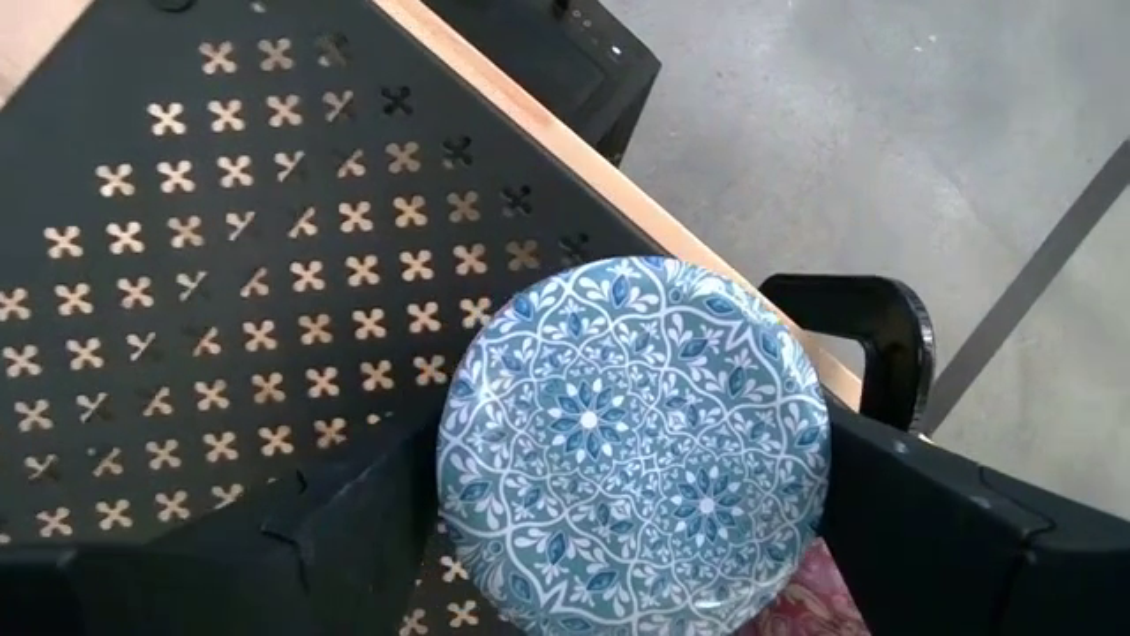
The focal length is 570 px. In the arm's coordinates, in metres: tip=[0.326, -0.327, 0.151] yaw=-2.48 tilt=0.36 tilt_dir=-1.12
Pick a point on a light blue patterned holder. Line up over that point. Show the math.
Light blue patterned holder: at (632, 431)
Where the gripper would land: (630, 417)
Error right in the picture: about -0.003 m
Error up in the picture: about 0.002 m
Picture right, in the arm's axes = (cos(yaw), sin(yaw)) = (cos(-2.48), sin(-2.48)) = (-0.789, -0.614)
Picture up, in the arm's axes = (-sin(yaw), cos(yaw)) = (0.614, -0.789)
Move = error right * picture right + error up * picture up = -0.003 * (-0.789, -0.614) + 0.002 * (0.614, -0.789) = (0.004, 0.000) m
Target = tip + move = (0.326, -0.327) + (0.004, 0.000) = (0.330, -0.327) m
Length of the move = sqrt(0.004^2 + 0.000^2) = 0.004 m
Already lined up (within 0.02 m)? 0.004 < 0.02, so yes
